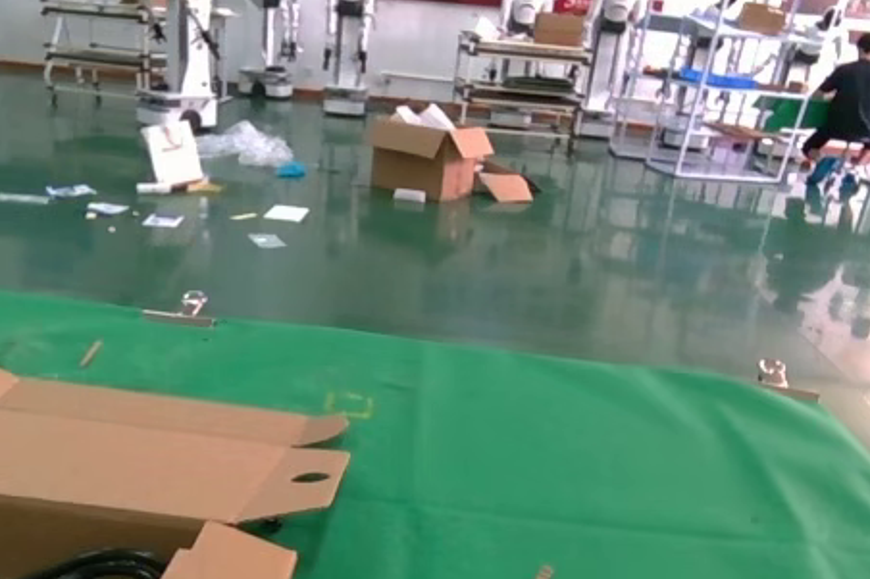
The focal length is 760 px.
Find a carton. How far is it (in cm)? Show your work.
Pixel: (430, 160)
Endpoints: (373, 155), (475, 167)
Span in pixels = sqrt((475 - 373)^2 + (167 - 155)^2) = 103 px
Actual span ≈ 58.5 cm
Depth = focal length * actual span / span in pixels = 760 * 58.5 / 103 = 431.7 cm
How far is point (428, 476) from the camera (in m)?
0.54
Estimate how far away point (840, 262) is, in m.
4.05
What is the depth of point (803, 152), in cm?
501.4
